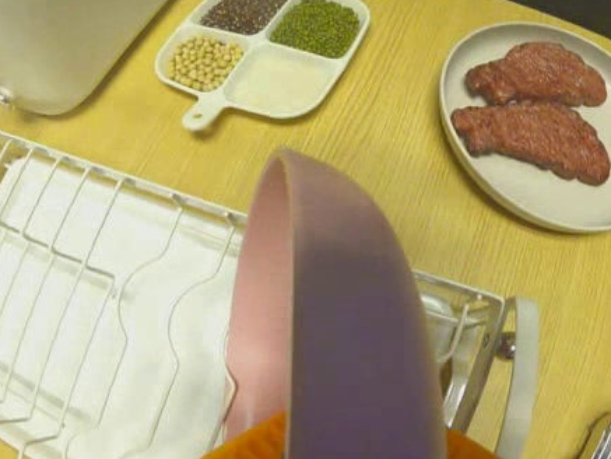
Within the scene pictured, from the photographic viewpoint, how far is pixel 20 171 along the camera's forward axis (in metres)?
0.329

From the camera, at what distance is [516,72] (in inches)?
12.54

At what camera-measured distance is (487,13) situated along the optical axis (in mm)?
375

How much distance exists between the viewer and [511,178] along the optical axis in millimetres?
301

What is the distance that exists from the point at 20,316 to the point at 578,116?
18.17 inches

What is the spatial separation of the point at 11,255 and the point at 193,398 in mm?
194

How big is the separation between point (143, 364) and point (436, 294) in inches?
7.75

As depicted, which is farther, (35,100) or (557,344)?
(35,100)

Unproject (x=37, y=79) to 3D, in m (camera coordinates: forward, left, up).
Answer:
(0.307, 0.220, 0.138)

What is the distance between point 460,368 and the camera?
0.850 feet

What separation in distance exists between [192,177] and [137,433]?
21.0cm

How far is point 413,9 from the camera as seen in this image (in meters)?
0.380

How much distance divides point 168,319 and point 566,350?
26.6cm

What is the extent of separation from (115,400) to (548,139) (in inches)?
14.59

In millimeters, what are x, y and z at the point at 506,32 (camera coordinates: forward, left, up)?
(330, -167, 194)

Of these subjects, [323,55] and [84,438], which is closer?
[84,438]

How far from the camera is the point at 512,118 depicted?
30.4cm

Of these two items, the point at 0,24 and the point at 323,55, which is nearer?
the point at 0,24

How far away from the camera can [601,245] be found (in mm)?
285

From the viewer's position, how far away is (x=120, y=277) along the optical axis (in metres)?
0.298

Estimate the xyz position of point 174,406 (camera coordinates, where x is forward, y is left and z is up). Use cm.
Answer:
(26.6, 8.7, -12.8)
